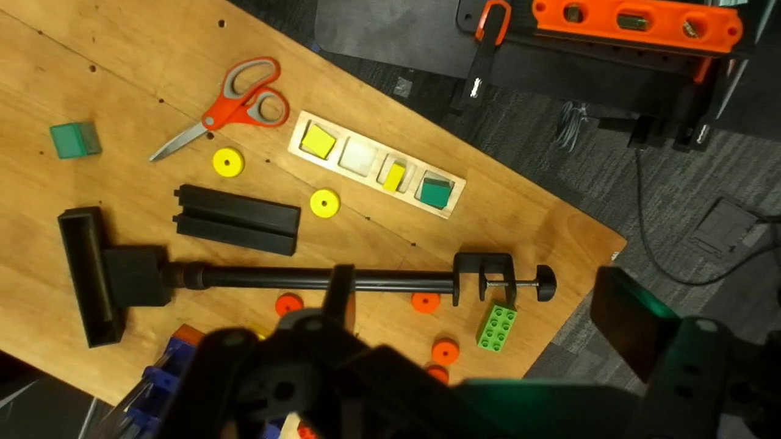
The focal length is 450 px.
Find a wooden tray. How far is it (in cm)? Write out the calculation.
Position in the image: (376, 164)
Opposite edges: (293, 130), (458, 200)
Apparent size = √((458 - 293)² + (200 - 130)²) = 179 px
Physical size ≈ 21.5 cm
Depth = focal length · physical size / apparent size = 450 · 21.5 / 179 = 54.1 cm
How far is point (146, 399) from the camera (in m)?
0.58
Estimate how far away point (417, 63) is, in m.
0.48
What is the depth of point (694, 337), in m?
0.11
